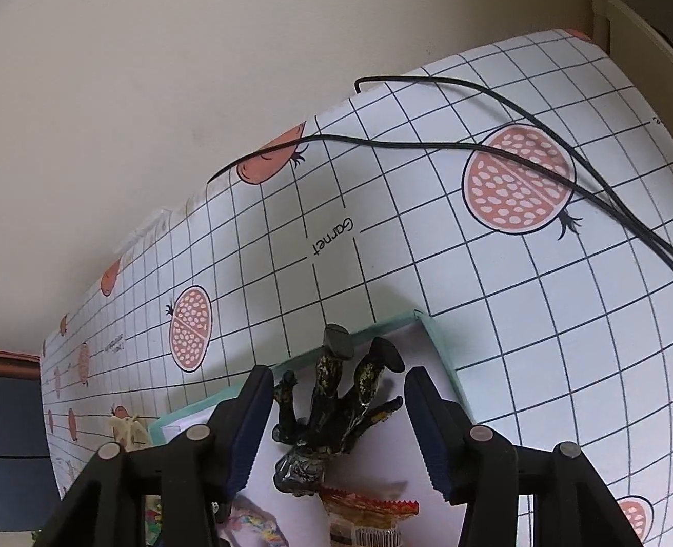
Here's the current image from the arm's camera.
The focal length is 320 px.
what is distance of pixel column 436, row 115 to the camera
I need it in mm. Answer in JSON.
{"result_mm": 171}

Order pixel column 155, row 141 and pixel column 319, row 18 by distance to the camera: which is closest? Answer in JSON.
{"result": "pixel column 319, row 18"}

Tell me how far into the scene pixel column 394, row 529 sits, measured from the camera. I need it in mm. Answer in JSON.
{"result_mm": 108}

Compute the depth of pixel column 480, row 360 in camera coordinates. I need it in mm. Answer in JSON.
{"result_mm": 135}

